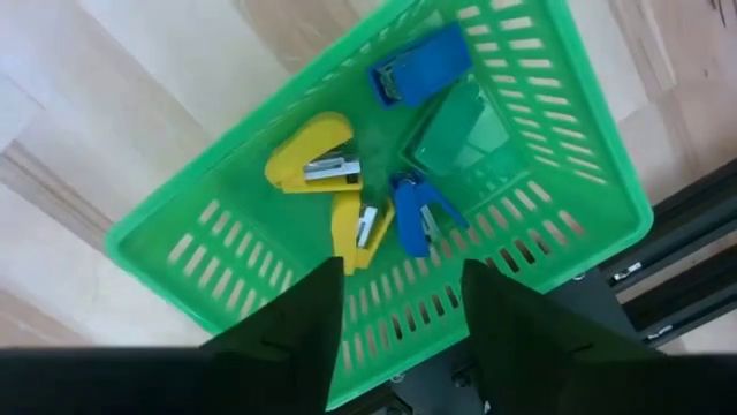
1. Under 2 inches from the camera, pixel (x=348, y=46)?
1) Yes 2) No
2
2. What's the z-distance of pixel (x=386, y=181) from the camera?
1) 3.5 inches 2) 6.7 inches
2
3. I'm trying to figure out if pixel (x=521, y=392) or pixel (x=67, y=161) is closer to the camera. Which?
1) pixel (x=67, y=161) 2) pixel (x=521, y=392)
2
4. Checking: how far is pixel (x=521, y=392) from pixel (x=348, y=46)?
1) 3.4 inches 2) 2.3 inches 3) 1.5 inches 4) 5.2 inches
1
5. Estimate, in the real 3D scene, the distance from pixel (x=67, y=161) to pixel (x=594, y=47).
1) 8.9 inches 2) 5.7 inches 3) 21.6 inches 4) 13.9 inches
1
